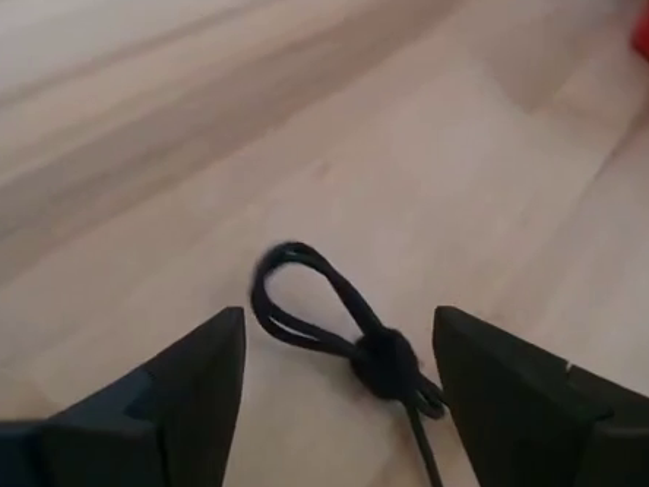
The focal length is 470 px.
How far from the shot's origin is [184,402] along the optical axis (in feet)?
0.212

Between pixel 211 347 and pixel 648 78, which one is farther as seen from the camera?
pixel 648 78

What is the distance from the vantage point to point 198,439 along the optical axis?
0.232 ft

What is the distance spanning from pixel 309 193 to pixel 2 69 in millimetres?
107

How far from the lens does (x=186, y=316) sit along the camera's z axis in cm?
14.1

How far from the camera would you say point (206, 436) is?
7.5 cm

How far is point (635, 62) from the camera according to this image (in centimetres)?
32.0

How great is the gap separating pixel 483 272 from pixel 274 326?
97mm

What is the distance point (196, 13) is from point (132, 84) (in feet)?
0.145

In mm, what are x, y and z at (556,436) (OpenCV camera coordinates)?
(32, 27, 66)

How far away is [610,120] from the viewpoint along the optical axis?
28.1 cm

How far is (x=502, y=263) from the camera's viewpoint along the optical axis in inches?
8.03

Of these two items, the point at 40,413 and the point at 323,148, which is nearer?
the point at 40,413

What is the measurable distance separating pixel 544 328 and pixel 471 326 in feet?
0.412

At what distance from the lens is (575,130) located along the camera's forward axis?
10.29 inches

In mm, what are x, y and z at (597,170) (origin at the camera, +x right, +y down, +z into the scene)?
(144, -39, 257)
